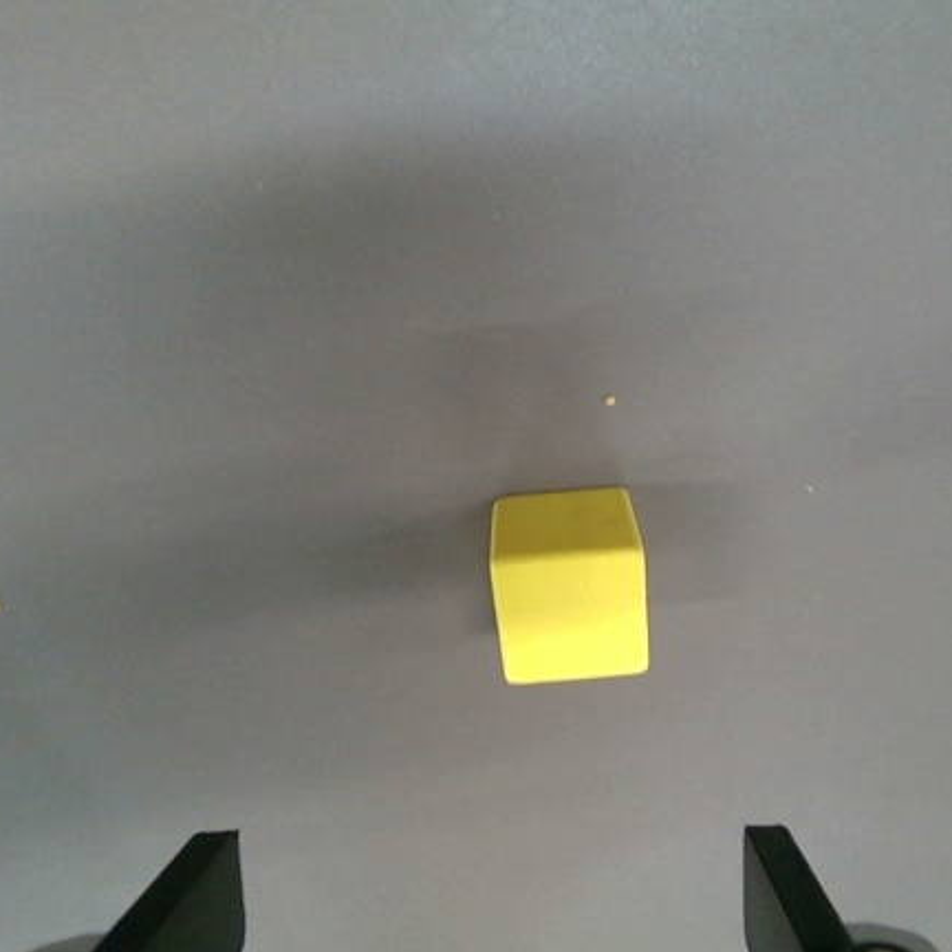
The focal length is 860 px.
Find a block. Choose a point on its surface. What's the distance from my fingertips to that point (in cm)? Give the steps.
Where the fingertips would meet: pixel (493, 842), depth ≈ 16.4 cm
Block: pixel (571, 585), depth ≈ 27.7 cm
Ahead = object depth - fingertip depth = 27.7 - 16.4 = 11.3 cm
Right of the fingertips ≈ 1.8 cm
Down from the fingertips ≈ -4.3 cm
Straight-line distance = √(ahead² + right² + down²) = √(11.3² + 1.8² + (-4.3)²) = 12.2 cm
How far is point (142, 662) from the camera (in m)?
0.343
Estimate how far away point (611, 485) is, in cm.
31.5
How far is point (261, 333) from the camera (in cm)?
28.6
